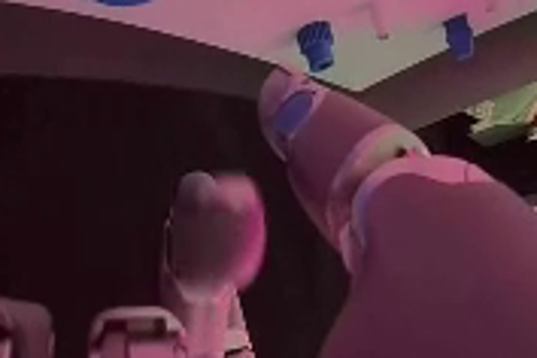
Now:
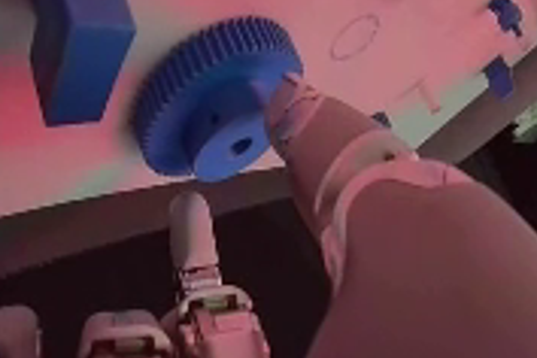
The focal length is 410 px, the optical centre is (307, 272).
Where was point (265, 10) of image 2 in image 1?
out of view
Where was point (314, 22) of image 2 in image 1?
out of view
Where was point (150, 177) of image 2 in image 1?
out of view
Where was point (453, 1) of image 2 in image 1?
out of view
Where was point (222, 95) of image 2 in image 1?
out of view
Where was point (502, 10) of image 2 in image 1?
out of view
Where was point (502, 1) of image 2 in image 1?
out of view
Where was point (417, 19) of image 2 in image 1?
out of view
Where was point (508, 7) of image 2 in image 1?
out of view
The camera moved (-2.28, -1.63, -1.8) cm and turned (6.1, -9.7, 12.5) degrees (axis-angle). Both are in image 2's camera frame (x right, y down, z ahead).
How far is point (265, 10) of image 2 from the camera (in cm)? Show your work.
Match in image 1: out of view, so can't triangulate
Estimated depth ≈ 11.7 cm
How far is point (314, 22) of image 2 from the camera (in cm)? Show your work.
Match in image 1: out of view, so can't triangulate
Estimated depth ≈ 13.5 cm
